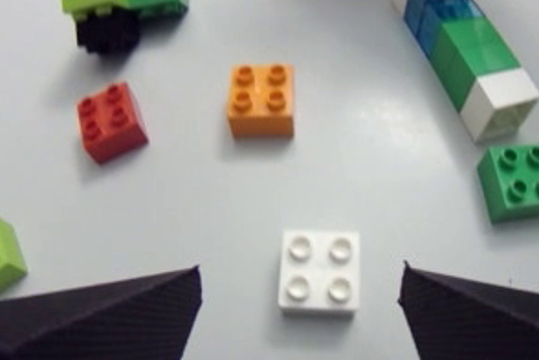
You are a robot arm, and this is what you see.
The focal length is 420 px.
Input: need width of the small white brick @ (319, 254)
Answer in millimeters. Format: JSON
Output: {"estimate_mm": 31}
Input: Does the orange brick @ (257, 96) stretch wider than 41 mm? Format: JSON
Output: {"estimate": false}
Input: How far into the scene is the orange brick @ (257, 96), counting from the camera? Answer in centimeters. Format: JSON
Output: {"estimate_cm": 19.9}
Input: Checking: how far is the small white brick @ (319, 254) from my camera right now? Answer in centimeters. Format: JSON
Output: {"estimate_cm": 16.2}
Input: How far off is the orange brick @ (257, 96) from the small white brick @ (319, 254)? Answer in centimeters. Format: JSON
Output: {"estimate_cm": 8.3}
